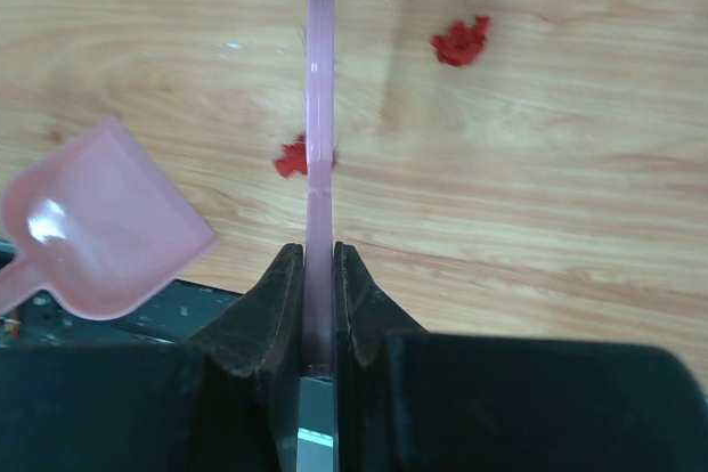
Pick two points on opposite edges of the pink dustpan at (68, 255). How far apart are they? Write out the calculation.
Actual span ≈ 12.5 cm
Endpoints: (11, 183), (117, 316)
Apparent span = √((117 − 11)² + (316 − 183)²) = 170 px
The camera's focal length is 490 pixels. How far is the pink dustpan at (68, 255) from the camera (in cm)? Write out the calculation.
Depth = focal length × actual span ÷ apparent span = 490 × 12.5 ÷ 170 = 36.0 cm
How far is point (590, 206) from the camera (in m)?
0.34
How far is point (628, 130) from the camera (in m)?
0.33
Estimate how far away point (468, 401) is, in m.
0.03
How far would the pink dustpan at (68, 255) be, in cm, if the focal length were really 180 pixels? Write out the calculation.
Depth = focal length × actual span ÷ apparent span = 180 × 12.5 ÷ 170 = 13.2 cm
